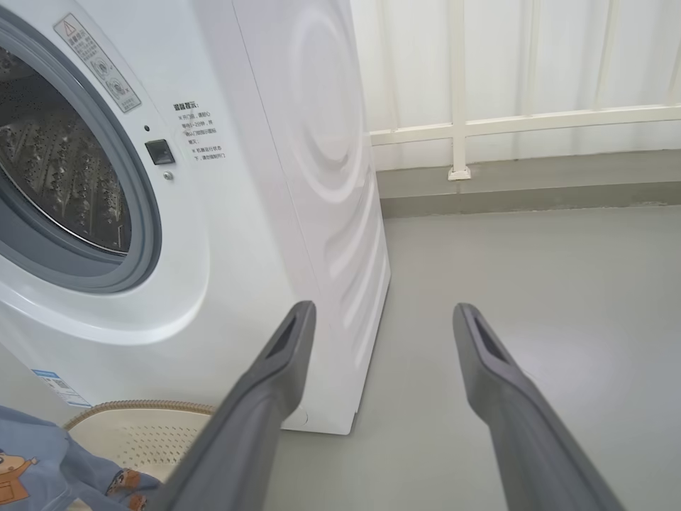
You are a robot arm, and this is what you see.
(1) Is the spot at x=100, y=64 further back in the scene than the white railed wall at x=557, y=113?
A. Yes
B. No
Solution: B
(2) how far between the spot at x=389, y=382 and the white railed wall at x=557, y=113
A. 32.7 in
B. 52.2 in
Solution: A
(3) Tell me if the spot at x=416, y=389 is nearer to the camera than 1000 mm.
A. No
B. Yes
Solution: B
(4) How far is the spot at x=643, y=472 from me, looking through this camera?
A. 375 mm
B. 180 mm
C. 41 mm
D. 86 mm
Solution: A
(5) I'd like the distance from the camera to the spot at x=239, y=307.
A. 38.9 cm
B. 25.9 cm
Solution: A
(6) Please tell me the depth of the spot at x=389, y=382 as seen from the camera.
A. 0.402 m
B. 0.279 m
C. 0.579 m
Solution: C
